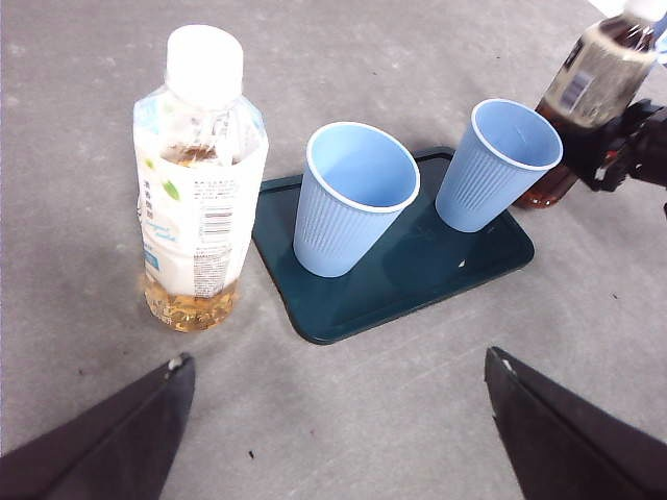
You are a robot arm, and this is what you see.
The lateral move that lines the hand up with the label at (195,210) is 7.1 cm to the left.
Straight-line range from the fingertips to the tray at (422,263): 30.9 cm.
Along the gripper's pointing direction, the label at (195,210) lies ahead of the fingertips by 11.5 cm.
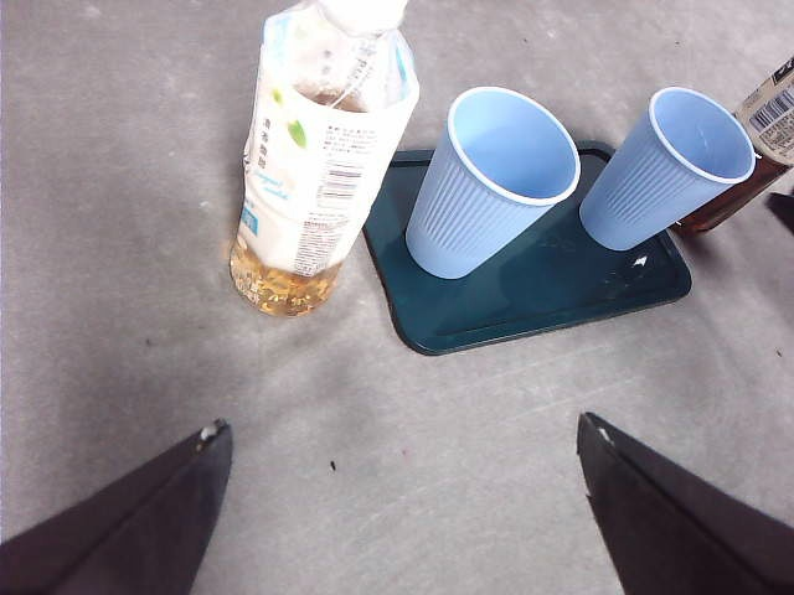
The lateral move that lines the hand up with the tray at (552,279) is 10.7 cm to the right.
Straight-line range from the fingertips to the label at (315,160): 13.3 cm.
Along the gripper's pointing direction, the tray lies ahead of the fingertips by 28.8 cm.
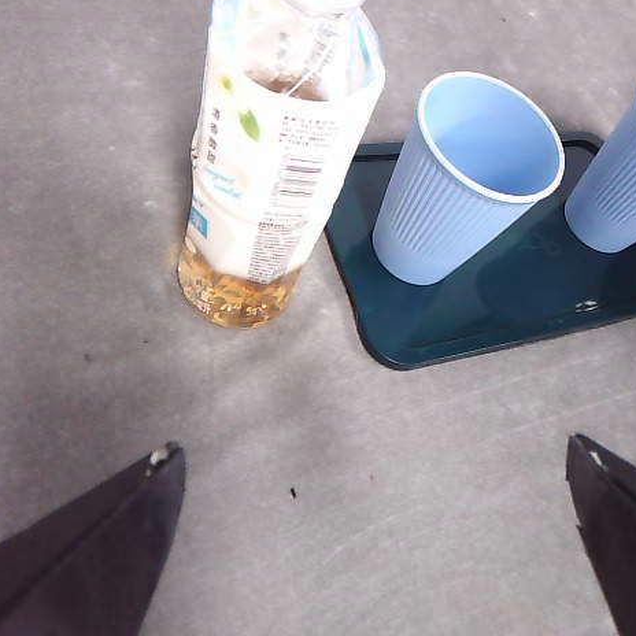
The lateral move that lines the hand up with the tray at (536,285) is 10.5 cm to the right.
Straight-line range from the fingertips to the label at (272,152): 13.3 cm.
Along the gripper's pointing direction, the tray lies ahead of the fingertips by 28.8 cm.
